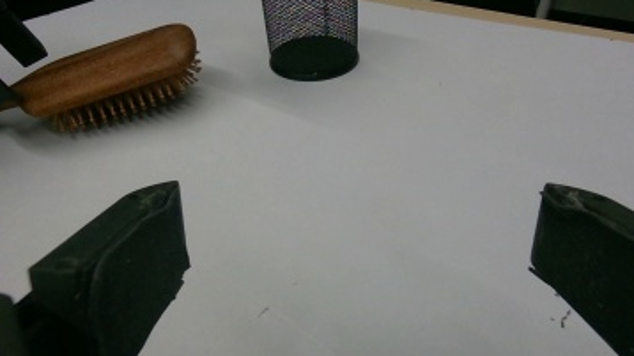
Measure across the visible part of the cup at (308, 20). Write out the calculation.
Real size ≈ 7.6 cm
Edges: (263, 21), (356, 19)
Apparent size = √((356 - 263)² + (21 - 19)²) = 93 px
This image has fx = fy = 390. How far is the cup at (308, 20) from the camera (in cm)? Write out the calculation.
Distance from the camera = focal length × real size / apparent size = 390 × 7.6 / 93 = 31.9 cm
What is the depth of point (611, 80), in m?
0.302
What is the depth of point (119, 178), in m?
0.249
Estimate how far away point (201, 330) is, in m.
0.168
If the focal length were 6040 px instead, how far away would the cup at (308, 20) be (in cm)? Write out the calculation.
Distance from the camera = focal length × real size / apparent size = 6040 × 7.6 / 93 = 493.6 cm
